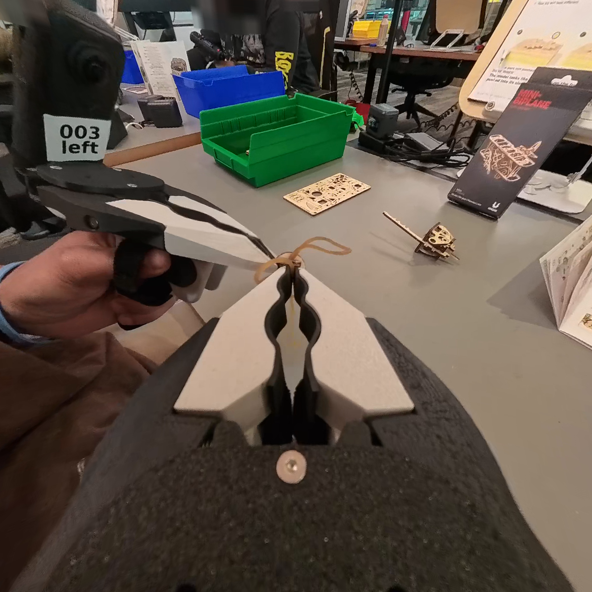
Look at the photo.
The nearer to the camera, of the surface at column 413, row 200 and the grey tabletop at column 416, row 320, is the grey tabletop at column 416, row 320.
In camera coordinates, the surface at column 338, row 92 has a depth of 368 centimetres.
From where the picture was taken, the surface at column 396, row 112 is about 60 centimetres away.
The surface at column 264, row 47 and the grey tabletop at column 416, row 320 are 149 centimetres apart.
